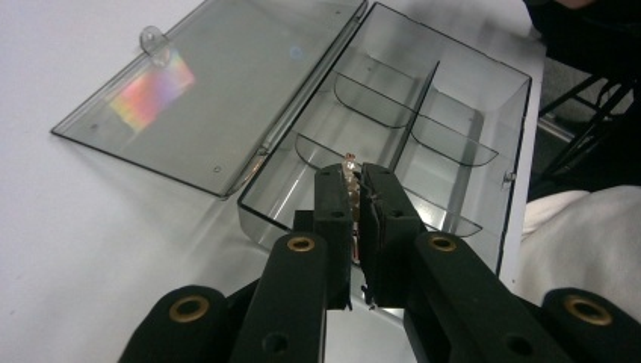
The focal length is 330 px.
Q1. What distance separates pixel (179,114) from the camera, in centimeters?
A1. approx. 21.1 centimeters

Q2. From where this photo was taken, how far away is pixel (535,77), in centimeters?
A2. approx. 30.0 centimeters

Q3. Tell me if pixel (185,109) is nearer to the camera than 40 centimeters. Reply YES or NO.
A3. YES

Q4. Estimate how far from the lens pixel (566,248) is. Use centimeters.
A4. approx. 25.3 centimeters

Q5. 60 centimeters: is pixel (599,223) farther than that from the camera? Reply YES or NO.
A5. NO

